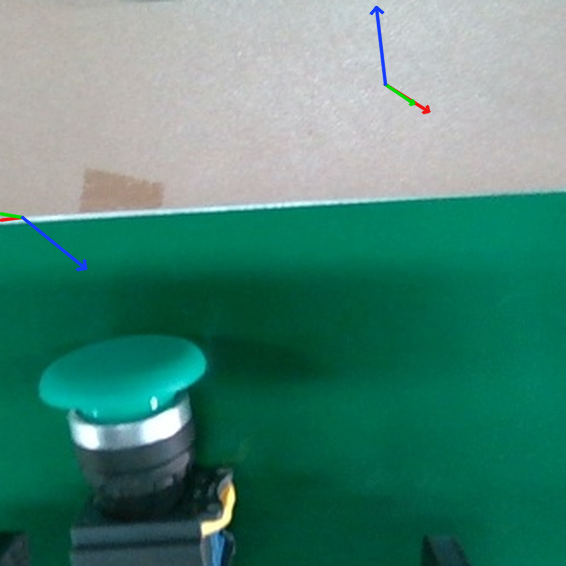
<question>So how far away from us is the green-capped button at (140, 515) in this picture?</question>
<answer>0.157m</answer>
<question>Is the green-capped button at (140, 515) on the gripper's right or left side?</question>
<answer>left</answer>
